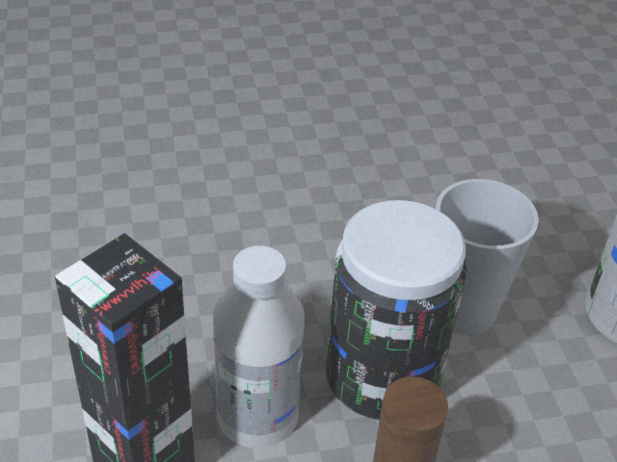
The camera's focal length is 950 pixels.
the cup located at column 488, row 225 camera distance (cm) = 69.5
distance from camera to the jar located at column 392, row 300 (cm) = 56.2
the bottle located at column 257, row 351 depth estimate (cm) = 55.5
range the jar located at column 392, row 300 to the cup located at column 488, row 225 (cm) = 16.2
the spot at pixel column 347, row 255 z distance from camera (cm) = 56.8
distant one of the spot at pixel column 43, row 22, the spot at pixel column 450, row 248 = spot at pixel column 43, row 22
